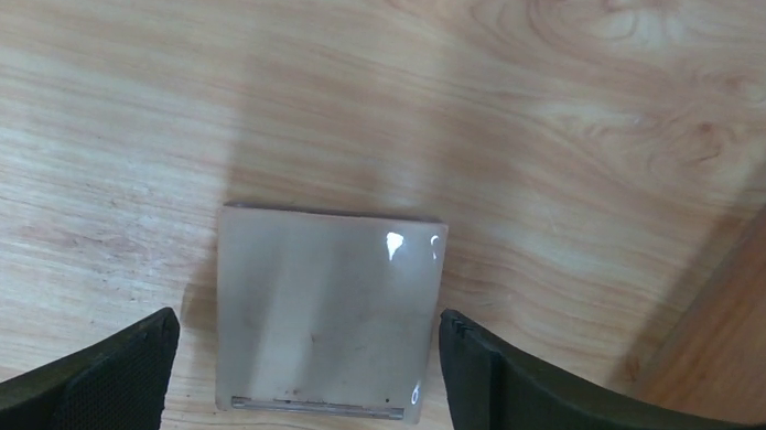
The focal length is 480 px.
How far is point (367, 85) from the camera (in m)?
0.138
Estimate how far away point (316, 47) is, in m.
0.135
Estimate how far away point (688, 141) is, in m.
0.142
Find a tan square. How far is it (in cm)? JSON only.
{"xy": [328, 316], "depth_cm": 14.5}
